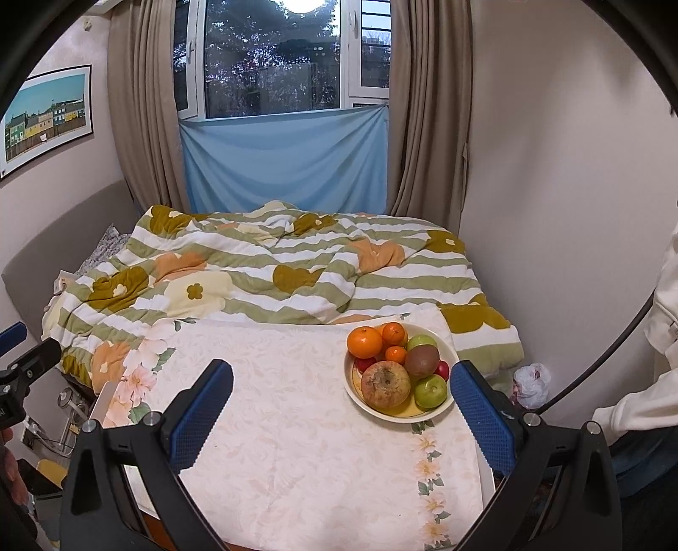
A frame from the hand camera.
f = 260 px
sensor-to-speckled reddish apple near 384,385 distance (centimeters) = 33.9
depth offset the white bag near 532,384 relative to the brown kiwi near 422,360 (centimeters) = 27.9
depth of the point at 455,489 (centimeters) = 25.4
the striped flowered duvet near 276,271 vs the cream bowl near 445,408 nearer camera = cream bowl
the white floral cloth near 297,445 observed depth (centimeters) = 32.3
